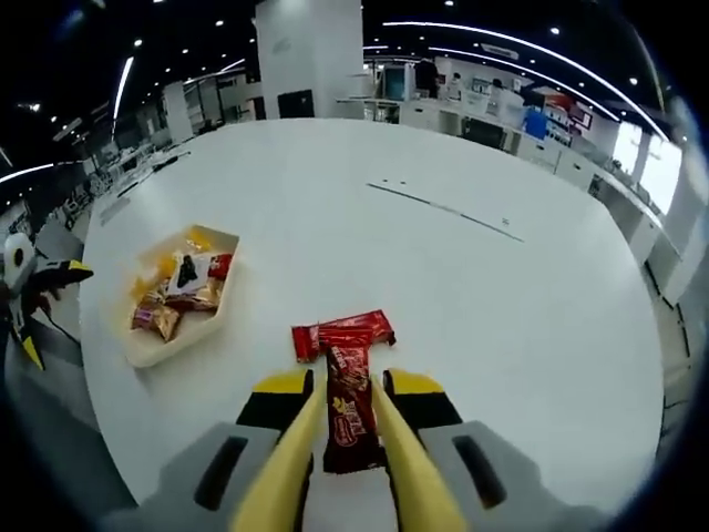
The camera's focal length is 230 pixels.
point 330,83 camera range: 2.180m.
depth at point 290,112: 2.257m.
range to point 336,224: 0.327m.
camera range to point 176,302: 0.205m.
